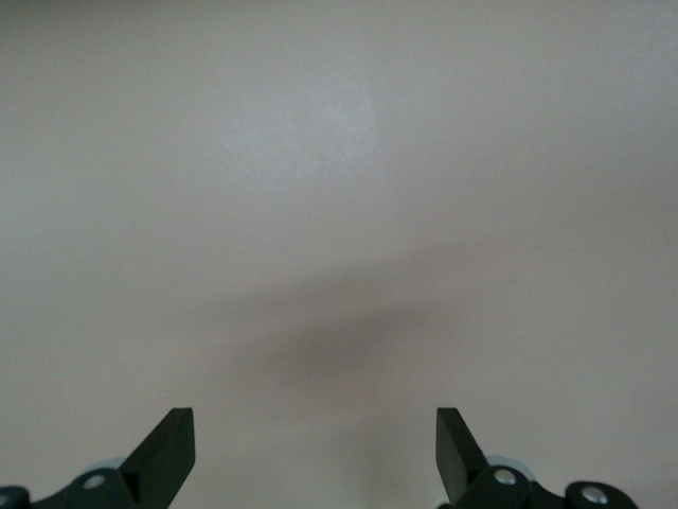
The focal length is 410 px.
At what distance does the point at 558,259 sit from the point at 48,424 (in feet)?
2.60

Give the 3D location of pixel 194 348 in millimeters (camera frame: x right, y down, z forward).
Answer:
(-215, 130, 595)

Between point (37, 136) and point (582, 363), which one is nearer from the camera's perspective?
point (37, 136)

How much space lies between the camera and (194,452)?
0.510ft

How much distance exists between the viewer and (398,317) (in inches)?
23.60

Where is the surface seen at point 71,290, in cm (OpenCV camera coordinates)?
(-38.2, 4.4, 57.5)

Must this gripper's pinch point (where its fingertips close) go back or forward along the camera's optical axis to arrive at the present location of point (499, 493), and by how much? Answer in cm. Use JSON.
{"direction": "back", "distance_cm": 6.7}

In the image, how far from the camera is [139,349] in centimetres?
59.2

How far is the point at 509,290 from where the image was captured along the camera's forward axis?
59.9 cm

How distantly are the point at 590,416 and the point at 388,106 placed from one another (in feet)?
1.85

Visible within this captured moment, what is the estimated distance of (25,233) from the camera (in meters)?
0.56

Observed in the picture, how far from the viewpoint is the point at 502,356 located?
61.6cm

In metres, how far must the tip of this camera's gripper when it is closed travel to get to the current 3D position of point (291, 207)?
0.43

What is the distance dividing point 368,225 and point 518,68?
292 mm

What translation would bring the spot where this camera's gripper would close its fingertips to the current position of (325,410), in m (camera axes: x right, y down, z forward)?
(-0.015, 0.167, 0.455)

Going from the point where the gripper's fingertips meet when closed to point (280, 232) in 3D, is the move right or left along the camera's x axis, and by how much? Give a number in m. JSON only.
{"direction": "left", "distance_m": 0.076}

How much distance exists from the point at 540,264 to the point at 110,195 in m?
0.61

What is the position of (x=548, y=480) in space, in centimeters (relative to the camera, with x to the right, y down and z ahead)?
(33.0, 35.6, 65.3)

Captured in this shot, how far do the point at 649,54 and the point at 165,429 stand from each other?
71.6cm

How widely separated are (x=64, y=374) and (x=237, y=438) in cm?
27.0

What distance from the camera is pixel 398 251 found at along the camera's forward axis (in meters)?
0.58

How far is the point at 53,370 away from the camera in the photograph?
0.59 metres

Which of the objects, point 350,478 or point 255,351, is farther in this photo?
point 350,478

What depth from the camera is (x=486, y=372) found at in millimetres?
619

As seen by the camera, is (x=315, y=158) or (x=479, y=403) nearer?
(x=315, y=158)
